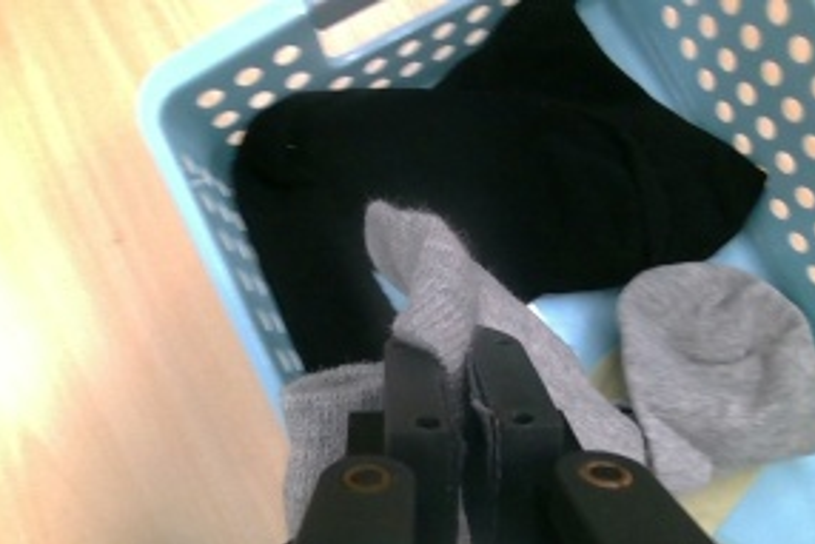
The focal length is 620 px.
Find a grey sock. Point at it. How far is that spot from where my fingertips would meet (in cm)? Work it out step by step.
Where the fingertips would meet: at (441, 377), depth ≈ 11.2 cm
Grey sock: at (730, 394), depth ≈ 22.7 cm
Forward = object depth - fingertip depth = 22.7 - 11.2 = 11.5 cm
Right of the fingertips ≈ 11.6 cm
Down from the fingertips ≈ 1.3 cm
Straight-line distance = √(forward² + right² + down²) = √(11.5² + 11.6² + 1.3²) = 16.4 cm
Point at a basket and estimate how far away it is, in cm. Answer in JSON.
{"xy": [759, 66], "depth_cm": 22.0}
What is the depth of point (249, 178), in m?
0.24
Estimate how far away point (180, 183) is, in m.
0.19
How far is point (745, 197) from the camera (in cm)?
24.7
